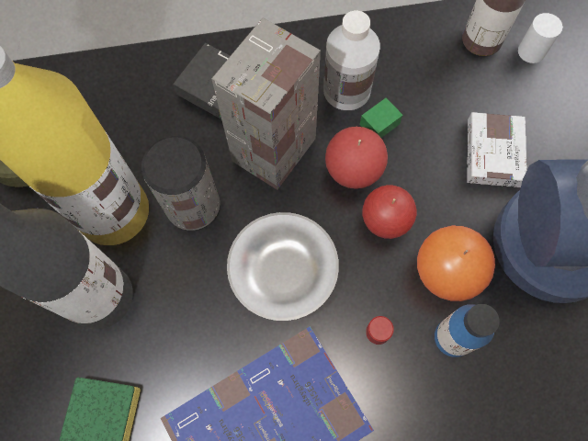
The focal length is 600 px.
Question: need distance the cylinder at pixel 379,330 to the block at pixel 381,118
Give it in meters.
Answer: 0.260

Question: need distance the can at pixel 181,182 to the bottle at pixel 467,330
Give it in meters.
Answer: 0.314

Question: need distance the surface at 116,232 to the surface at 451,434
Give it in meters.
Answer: 0.426

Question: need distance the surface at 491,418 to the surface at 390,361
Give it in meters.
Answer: 0.120

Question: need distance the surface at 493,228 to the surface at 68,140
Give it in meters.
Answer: 0.481

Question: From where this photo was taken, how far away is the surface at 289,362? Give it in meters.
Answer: 0.647

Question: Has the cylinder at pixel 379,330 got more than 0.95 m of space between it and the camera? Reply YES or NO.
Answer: NO

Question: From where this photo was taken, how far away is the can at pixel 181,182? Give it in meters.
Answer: 0.600

